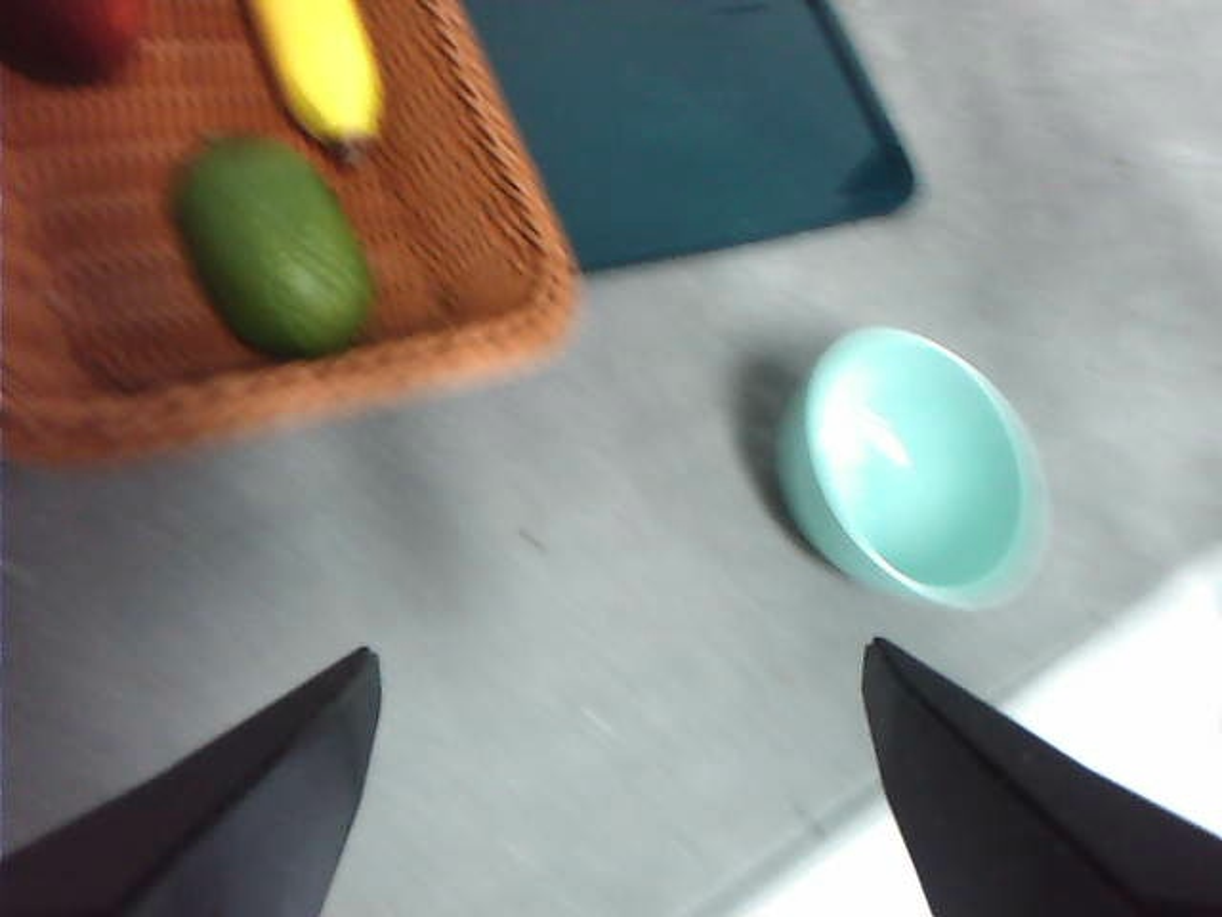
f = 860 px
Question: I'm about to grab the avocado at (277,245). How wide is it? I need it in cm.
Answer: 5.2 cm

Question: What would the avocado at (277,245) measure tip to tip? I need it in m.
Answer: 0.079 m

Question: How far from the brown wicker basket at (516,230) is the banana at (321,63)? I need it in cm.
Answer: 9.5 cm

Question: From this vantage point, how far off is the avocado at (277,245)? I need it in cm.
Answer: 27.7 cm

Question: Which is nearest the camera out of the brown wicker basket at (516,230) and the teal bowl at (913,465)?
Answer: the brown wicker basket

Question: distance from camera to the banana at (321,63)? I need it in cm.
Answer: 32.7 cm

